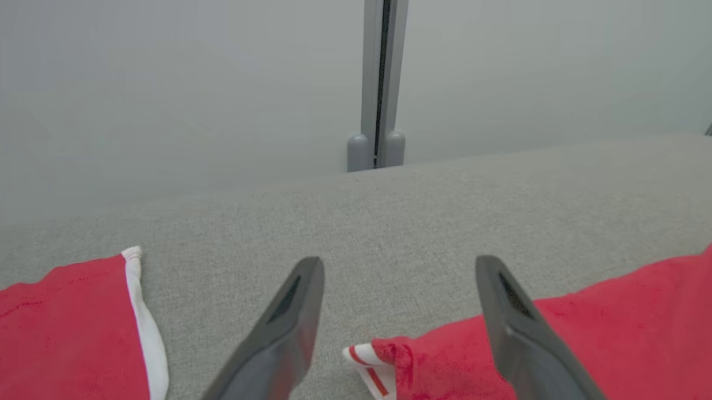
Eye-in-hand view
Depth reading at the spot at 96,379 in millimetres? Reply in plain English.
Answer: Close to 203 mm.
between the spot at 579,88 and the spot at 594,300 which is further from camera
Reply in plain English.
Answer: The farther one is the spot at 579,88.
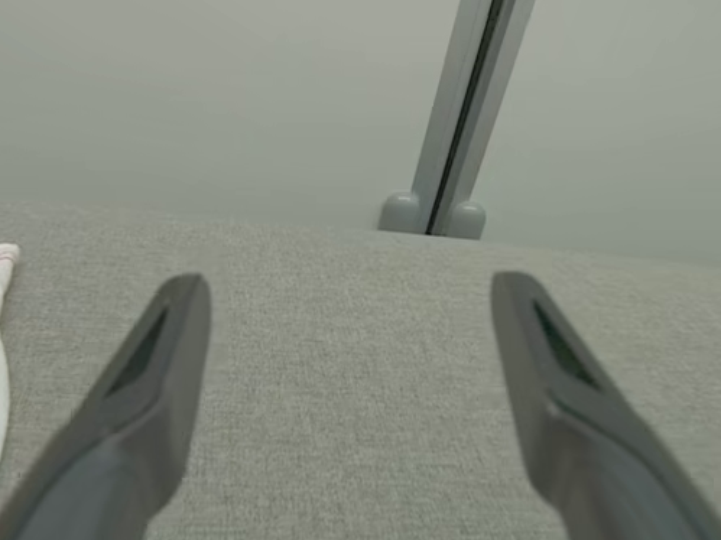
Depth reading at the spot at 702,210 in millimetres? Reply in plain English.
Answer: Close to 784 mm.
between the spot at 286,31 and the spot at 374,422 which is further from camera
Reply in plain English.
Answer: The farther one is the spot at 286,31.
